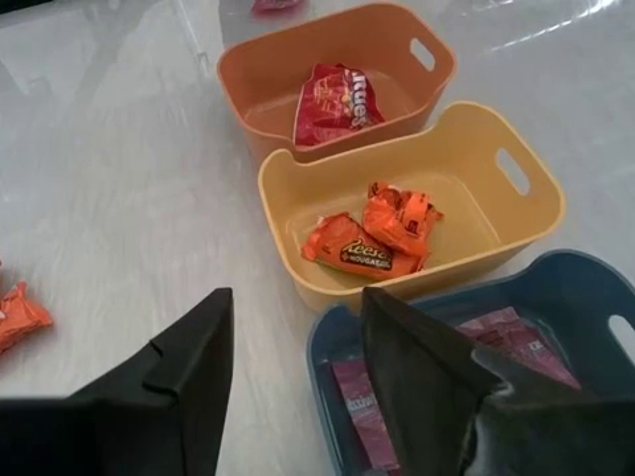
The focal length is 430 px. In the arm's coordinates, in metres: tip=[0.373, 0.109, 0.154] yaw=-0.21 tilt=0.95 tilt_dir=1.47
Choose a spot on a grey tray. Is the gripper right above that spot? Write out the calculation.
Grey tray: pixel (622, 317)
Where the gripper would land: (320, 397)
Offset right in the image ~ 0.148 m
Offset up in the image ~ 0.037 m
Image right, in the arm's axes = (cos(yaw), sin(yaw)) = (cos(-0.21), sin(-0.21)) = (0.978, -0.208)
Image up, in the arm's axes = (-sin(yaw), cos(yaw)) = (0.208, 0.978)
Move = offset right * image right + offset up * image up = 0.148 * (0.978, -0.208) + 0.037 * (0.208, 0.978) = (0.152, 0.005) m
Goal = tip + move = (0.373, 0.109) + (0.152, 0.005) = (0.525, 0.114) m
Distance to move = sqrt(0.152**2 + 0.005**2) = 0.152 m
Lined up (within 0.02 m)? 0.152 >= 0.02, so no
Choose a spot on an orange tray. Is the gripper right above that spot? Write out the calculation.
Orange tray: pixel (253, 73)
Where the gripper would land: (320, 397)
Offset right in the image ~ -0.035 m
Offset up in the image ~ 0.251 m
Image right, in the arm's axes = (cos(yaw), sin(yaw)) = (cos(-0.21), sin(-0.21)) = (0.978, -0.208)
Image up, in the arm's axes = (-sin(yaw), cos(yaw)) = (0.208, 0.978)
Move = offset right * image right + offset up * image up = -0.035 * (0.978, -0.208) + 0.251 * (0.208, 0.978) = (0.018, 0.253) m
Goal = tip + move = (0.373, 0.109) + (0.018, 0.253) = (0.391, 0.362) m
Distance to move = sqrt(0.018**2 + 0.253**2) = 0.254 m
Lined up (within 0.02 m)? 0.254 >= 0.02, so no
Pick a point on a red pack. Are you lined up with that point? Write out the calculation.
Red pack: pixel (335, 102)
Where the gripper would land: (320, 397)
Offset right in the image ~ 0.026 m
Offset up in the image ~ 0.221 m
Image right, in the arm's axes = (cos(yaw), sin(yaw)) = (cos(-0.21), sin(-0.21)) = (0.978, -0.208)
Image up, in the arm's axes = (-sin(yaw), cos(yaw)) = (0.208, 0.978)
Move = offset right * image right + offset up * image up = 0.026 * (0.978, -0.208) + 0.221 * (0.208, 0.978) = (0.071, 0.211) m
Goal = tip + move = (0.373, 0.109) + (0.071, 0.211) = (0.444, 0.320) m
Distance to move = sqrt(0.071**2 + 0.211**2) = 0.223 m
Lined up (within 0.02 m)? 0.223 >= 0.02, so no
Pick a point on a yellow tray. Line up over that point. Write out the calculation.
Yellow tray: pixel (529, 198)
Where the gripper would land: (320, 397)
Offset right in the image ~ 0.127 m
Offset up in the image ~ 0.109 m
Image right, in the arm's axes = (cos(yaw), sin(yaw)) = (cos(-0.21), sin(-0.21)) = (0.978, -0.208)
Image up, in the arm's axes = (-sin(yaw), cos(yaw)) = (0.208, 0.978)
Move = offset right * image right + offset up * image up = 0.127 * (0.978, -0.208) + 0.109 * (0.208, 0.978) = (0.147, 0.080) m
Goal = tip + move = (0.373, 0.109) + (0.147, 0.080) = (0.520, 0.189) m
Distance to move = sqrt(0.147**2 + 0.080**2) = 0.167 m
Lined up before the move (within 0.02 m)? 0.167 >= 0.02, so no
